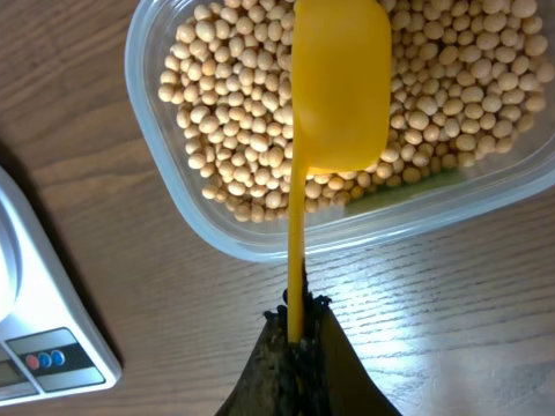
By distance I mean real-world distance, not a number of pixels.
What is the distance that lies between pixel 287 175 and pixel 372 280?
3.92 inches

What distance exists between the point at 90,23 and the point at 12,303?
0.196m

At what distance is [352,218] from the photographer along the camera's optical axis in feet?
0.484

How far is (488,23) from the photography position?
0.126 m

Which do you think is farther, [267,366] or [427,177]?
[427,177]

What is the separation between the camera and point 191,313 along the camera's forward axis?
265 mm

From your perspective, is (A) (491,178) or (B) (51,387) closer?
(A) (491,178)

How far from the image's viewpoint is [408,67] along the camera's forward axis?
0.459ft

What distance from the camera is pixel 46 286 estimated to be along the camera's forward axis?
26.2cm

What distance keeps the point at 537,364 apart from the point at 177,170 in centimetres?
22.5

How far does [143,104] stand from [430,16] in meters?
0.112

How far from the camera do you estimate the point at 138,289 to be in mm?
271

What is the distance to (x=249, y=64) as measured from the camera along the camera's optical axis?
0.147 meters

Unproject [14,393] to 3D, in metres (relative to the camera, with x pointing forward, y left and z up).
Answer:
(0.317, 0.219, -0.155)

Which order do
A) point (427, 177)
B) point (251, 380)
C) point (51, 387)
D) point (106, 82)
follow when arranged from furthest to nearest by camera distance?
point (51, 387) → point (106, 82) → point (427, 177) → point (251, 380)

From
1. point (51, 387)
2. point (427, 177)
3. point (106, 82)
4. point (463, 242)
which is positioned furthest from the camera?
point (51, 387)

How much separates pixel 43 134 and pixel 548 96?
11.09 inches

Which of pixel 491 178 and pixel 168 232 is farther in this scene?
pixel 168 232

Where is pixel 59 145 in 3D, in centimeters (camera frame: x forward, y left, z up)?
(25.3, 14.5, 4.2)

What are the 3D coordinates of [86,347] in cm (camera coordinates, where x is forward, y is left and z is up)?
(27.4, 13.8, -10.1)

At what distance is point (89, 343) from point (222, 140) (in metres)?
0.205

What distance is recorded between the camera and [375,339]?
233mm

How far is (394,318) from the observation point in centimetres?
22.5
